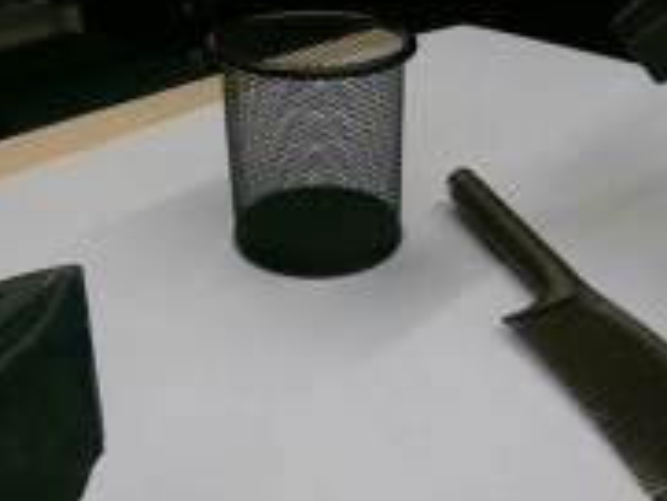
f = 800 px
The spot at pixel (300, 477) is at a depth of 10 in.
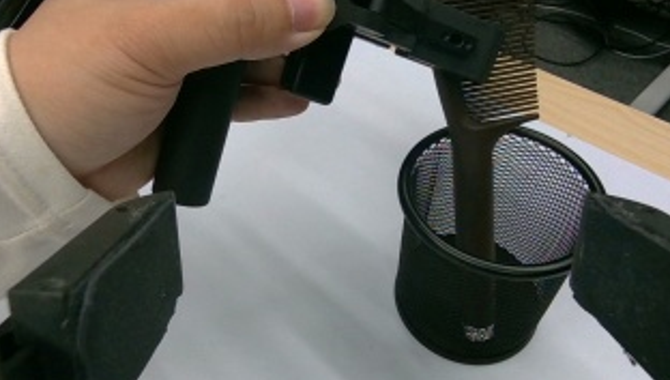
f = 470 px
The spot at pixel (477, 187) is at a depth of 8 in.
